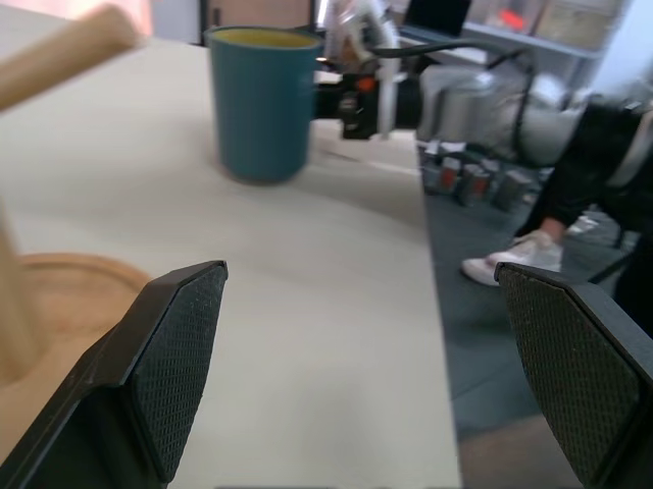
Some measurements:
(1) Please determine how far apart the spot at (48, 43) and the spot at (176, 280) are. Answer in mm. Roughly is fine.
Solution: Straight-line distance, the spot at (48, 43) to the spot at (176, 280): 81 millimetres.
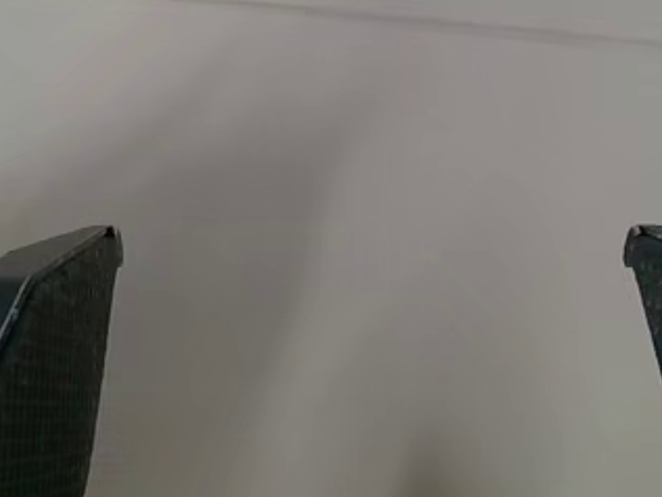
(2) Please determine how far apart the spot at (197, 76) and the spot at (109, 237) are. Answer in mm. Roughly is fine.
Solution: Straight-line distance, the spot at (197, 76) to the spot at (109, 237): 217 millimetres.
